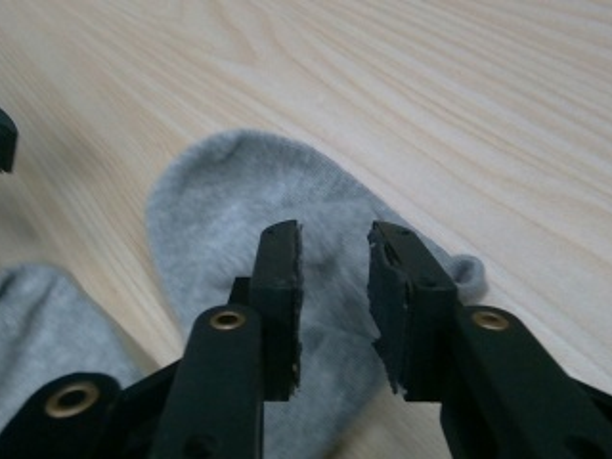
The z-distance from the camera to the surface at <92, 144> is 17.6 cm.
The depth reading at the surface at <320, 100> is 17.6 cm.
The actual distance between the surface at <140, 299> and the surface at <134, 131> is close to 7.8 cm.
